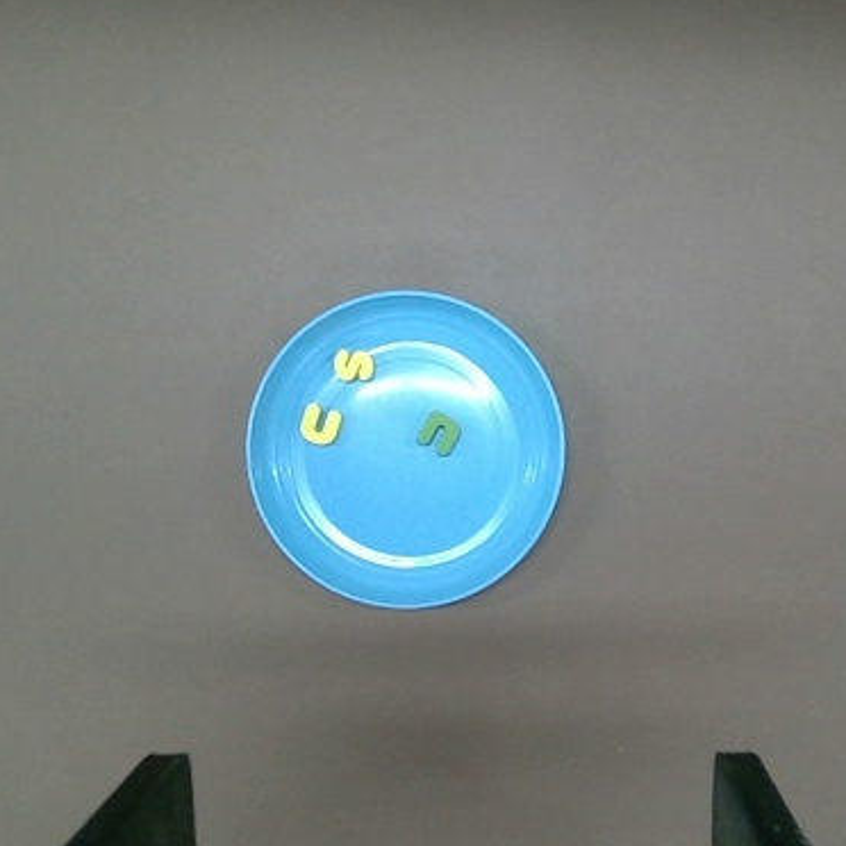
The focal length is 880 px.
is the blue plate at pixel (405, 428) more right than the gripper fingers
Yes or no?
no
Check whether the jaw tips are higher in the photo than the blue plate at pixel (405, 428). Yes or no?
no
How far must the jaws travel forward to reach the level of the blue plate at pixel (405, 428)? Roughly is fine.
about 41 centimetres
